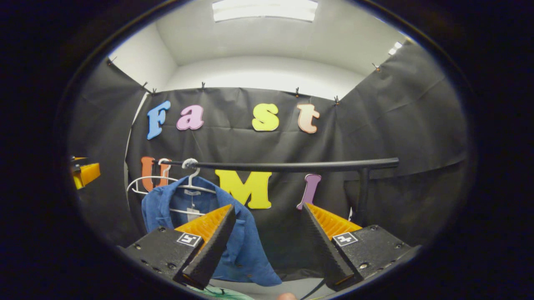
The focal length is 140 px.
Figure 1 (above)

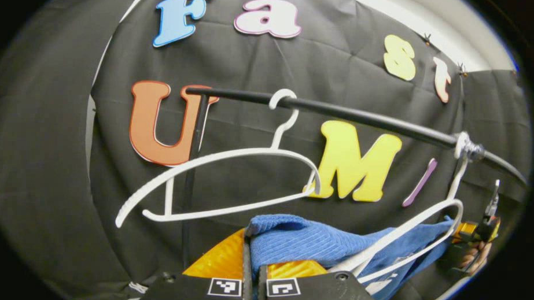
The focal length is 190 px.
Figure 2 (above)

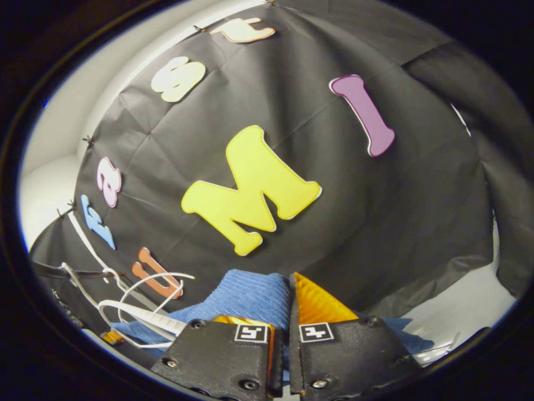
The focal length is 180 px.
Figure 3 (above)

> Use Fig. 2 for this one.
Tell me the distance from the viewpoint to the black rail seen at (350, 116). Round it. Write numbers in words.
seven inches
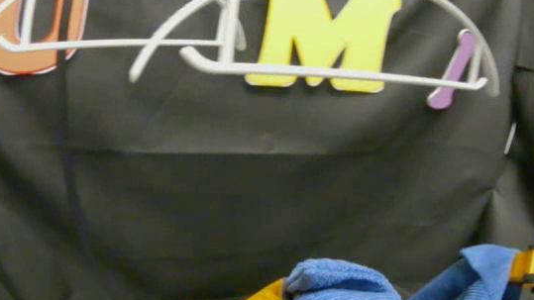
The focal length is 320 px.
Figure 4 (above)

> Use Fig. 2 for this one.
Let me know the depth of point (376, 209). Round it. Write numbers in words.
twenty-three inches
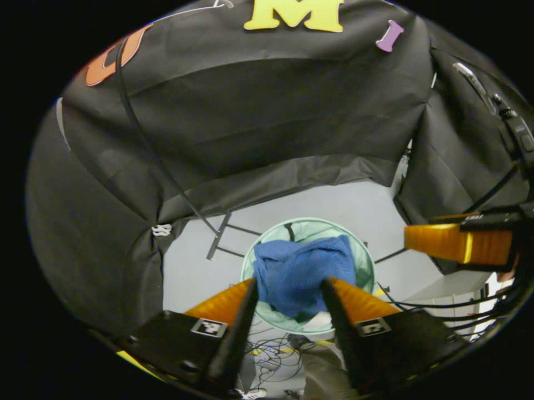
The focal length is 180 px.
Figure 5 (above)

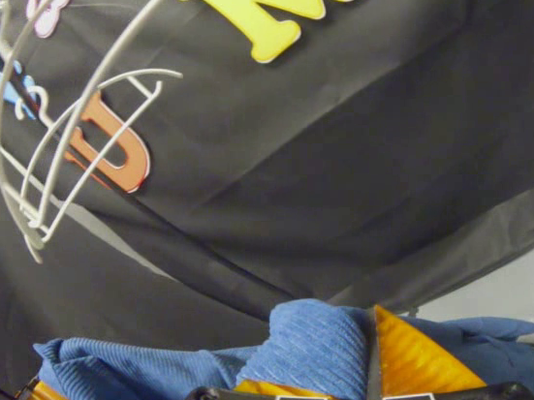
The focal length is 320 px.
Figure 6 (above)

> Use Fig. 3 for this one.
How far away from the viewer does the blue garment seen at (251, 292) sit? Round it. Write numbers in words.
four inches
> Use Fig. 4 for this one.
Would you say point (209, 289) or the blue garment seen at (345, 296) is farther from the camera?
point (209, 289)
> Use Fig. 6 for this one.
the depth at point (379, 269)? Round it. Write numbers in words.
forty-three inches
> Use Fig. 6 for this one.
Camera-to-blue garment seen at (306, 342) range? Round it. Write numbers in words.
four inches
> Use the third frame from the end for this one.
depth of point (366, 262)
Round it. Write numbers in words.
thirty-five inches
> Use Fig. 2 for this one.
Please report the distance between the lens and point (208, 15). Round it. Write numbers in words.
eighteen inches
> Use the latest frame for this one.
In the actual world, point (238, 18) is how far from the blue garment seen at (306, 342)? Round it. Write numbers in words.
twenty-three inches
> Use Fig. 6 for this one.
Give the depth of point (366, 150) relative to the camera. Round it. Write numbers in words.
twenty-seven inches
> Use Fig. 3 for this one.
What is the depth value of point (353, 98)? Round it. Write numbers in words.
sixteen inches
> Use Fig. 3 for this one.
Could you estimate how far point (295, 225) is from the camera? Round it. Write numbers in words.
nineteen inches
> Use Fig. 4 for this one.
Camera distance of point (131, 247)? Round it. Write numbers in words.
twenty-nine inches
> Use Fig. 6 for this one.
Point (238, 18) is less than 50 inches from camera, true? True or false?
true
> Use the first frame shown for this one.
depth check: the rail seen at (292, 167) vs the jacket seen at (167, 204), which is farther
the jacket
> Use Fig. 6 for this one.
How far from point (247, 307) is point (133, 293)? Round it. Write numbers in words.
sixteen inches
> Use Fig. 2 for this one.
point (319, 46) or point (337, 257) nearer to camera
point (337, 257)
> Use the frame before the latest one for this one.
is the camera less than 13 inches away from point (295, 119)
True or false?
false
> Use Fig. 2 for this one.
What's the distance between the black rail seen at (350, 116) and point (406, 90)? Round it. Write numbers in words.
twenty-four inches
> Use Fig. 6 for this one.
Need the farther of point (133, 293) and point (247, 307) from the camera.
point (247, 307)
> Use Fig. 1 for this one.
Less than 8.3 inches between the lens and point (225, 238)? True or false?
true
